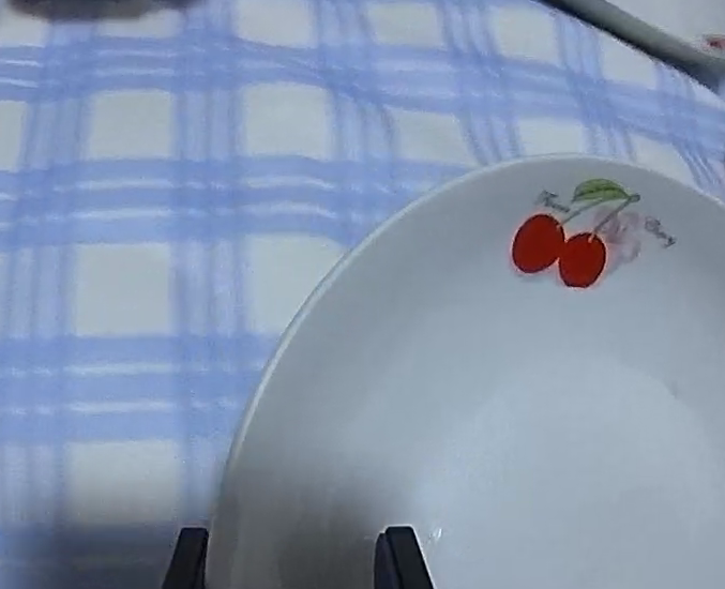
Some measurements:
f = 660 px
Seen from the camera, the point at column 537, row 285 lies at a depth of 15.0 centimeters.
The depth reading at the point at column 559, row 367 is 15.1 centimeters.
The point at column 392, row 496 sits 12.9 centimeters from the camera.
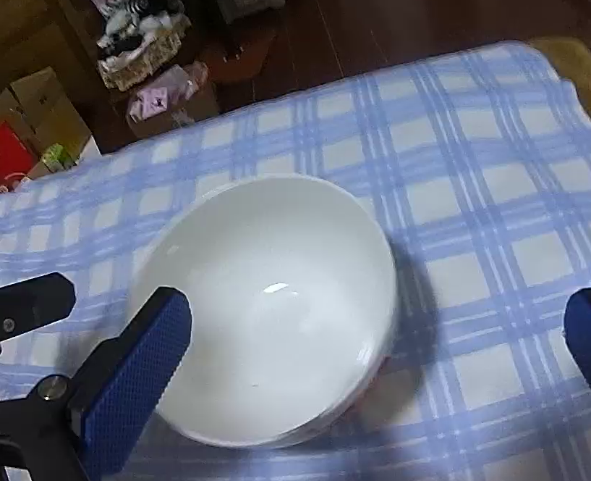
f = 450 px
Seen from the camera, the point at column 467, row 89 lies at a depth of 31.2 centimeters.
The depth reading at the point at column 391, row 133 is 30.3 centimeters.
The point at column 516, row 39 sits 101.6 centimeters from the camera.
